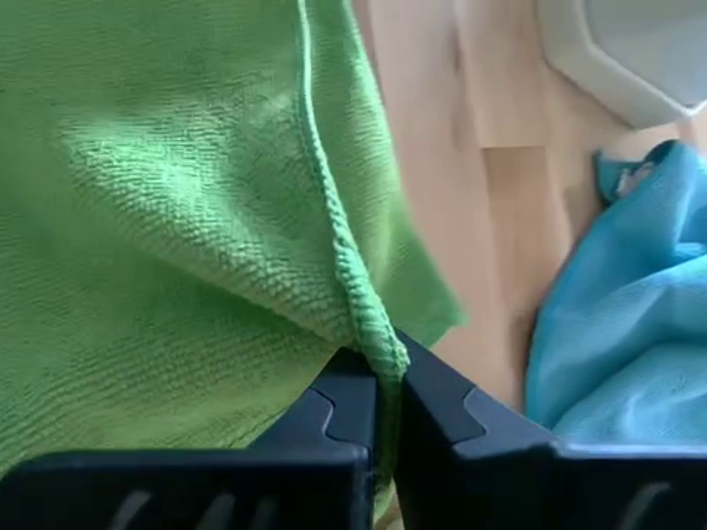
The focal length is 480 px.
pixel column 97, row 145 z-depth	14.0 centimetres
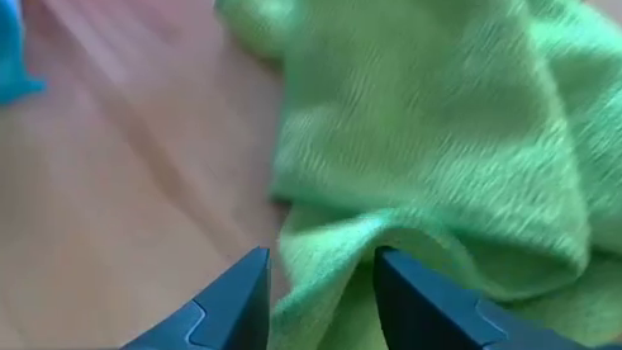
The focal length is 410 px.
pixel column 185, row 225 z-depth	16.0 centimetres
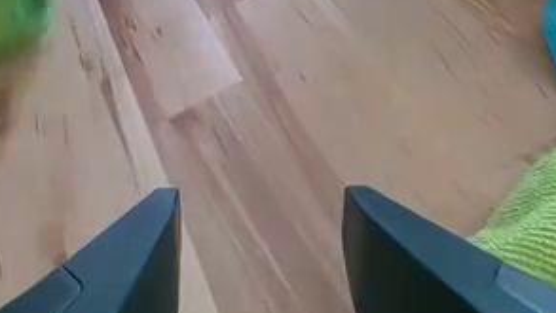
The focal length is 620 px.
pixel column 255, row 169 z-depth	22.2 centimetres
